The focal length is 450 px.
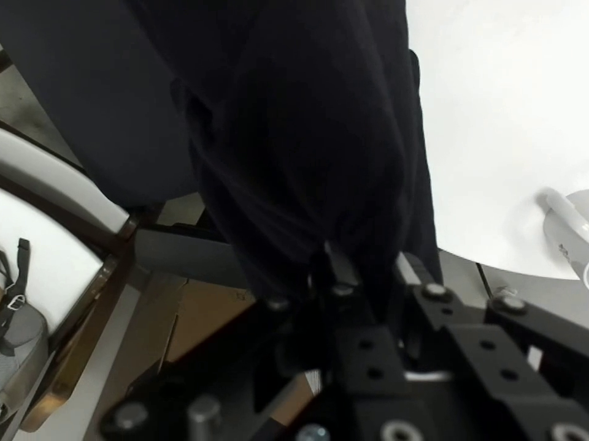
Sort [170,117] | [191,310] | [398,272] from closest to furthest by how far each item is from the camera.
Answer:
[398,272] → [170,117] → [191,310]

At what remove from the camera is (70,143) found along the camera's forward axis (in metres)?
0.80

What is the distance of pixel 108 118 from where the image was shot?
747 mm

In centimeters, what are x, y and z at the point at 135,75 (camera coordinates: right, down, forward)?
(-24.7, -22.5, 69.1)

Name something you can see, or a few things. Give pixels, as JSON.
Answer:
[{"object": "dark fabric", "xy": [307, 122]}]

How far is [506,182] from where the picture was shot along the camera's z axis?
1.778 ft

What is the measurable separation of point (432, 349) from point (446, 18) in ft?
1.35

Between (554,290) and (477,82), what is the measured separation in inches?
15.79

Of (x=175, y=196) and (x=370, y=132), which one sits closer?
(x=370, y=132)

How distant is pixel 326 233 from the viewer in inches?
6.41

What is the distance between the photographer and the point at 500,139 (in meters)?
0.51

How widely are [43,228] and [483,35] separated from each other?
0.70m

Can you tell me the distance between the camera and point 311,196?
0.16 meters

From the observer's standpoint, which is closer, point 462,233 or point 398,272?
point 398,272

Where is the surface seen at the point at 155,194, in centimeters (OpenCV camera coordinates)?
(-26.3, -4.9, 84.0)

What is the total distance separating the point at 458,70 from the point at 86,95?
0.57 meters

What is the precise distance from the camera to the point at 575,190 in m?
0.54

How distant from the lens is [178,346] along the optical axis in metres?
1.00
